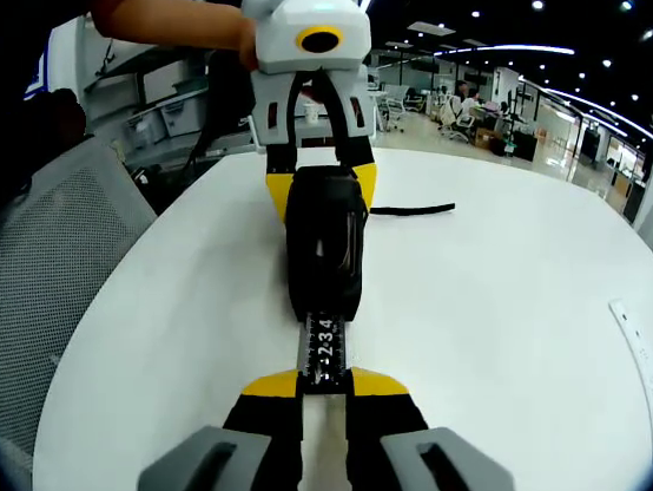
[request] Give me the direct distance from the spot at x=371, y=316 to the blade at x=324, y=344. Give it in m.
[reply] About 0.049 m
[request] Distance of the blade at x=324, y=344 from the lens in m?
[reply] About 0.130 m
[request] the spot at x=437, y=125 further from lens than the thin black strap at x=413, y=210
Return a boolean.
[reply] True
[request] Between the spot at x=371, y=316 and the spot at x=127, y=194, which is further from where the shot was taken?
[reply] The spot at x=127, y=194
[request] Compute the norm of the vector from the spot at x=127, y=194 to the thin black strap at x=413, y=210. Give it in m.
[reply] About 0.372 m
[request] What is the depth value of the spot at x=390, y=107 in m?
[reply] About 3.815 m
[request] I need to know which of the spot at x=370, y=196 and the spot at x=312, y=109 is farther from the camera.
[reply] The spot at x=312, y=109
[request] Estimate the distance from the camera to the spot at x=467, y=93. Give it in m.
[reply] About 4.274 m
